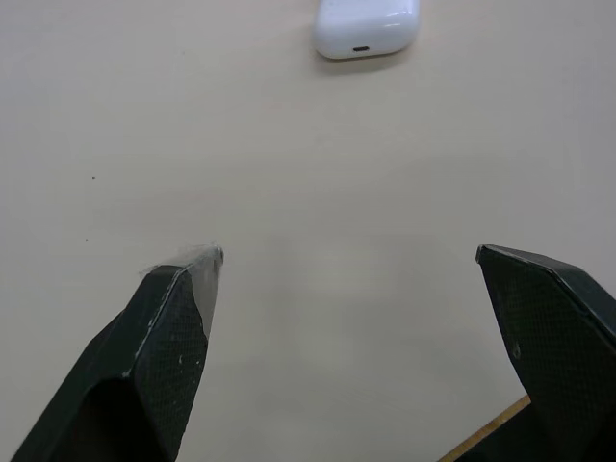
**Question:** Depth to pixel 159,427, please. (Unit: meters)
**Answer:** It's about 0.061 m away.

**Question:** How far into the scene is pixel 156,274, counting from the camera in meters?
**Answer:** Approximately 0.073 m.

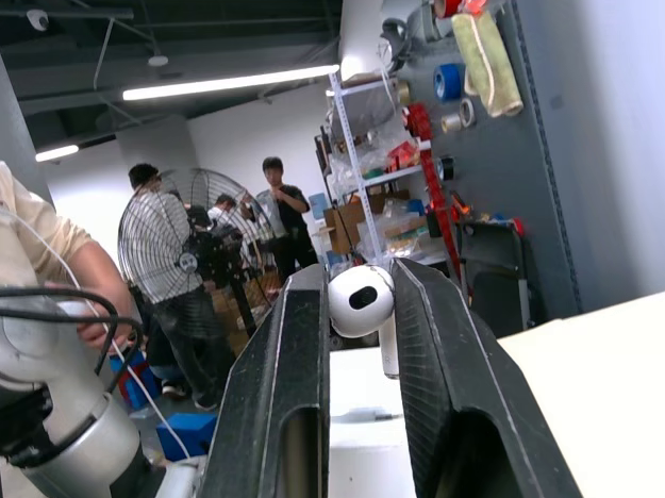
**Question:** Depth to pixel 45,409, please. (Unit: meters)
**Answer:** It's about 0.247 m away.

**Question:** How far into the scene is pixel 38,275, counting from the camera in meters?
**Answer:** Approximately 0.773 m.

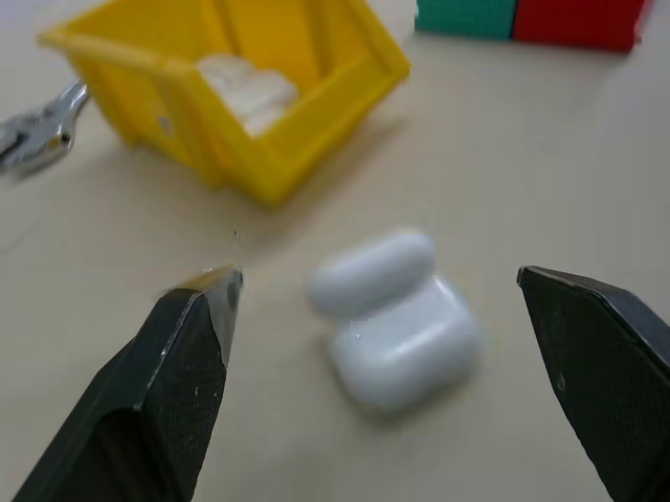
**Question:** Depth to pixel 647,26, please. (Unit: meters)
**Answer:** It's about 0.286 m away.

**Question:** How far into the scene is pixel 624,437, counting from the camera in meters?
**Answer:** Approximately 0.065 m.

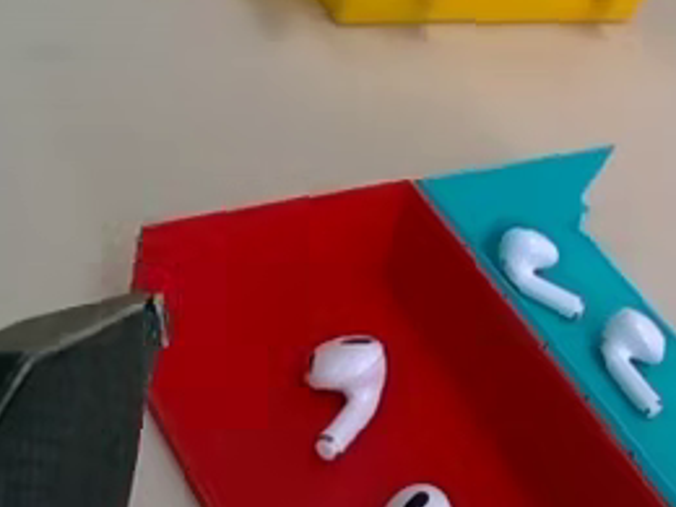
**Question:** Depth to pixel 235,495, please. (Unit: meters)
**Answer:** It's about 0.223 m away.

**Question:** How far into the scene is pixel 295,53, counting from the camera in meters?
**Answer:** Approximately 0.347 m.

